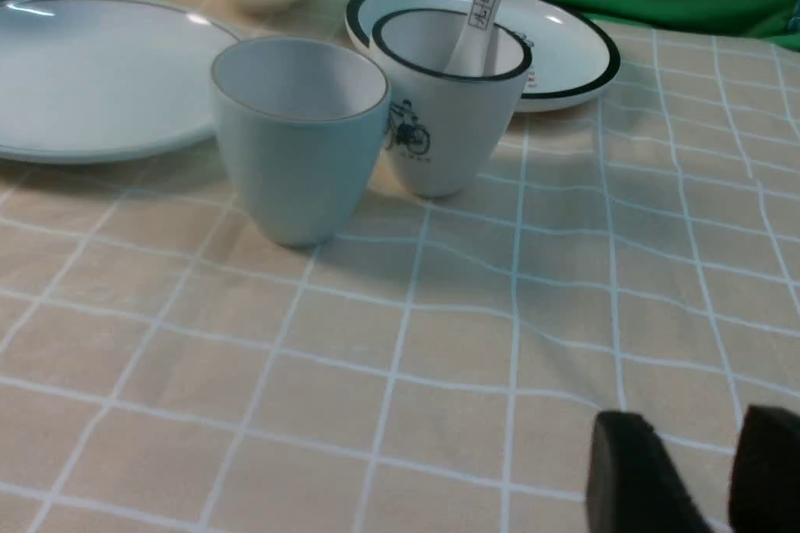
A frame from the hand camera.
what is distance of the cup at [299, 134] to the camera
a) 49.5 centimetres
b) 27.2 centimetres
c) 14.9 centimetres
b)

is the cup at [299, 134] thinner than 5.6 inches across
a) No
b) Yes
b)

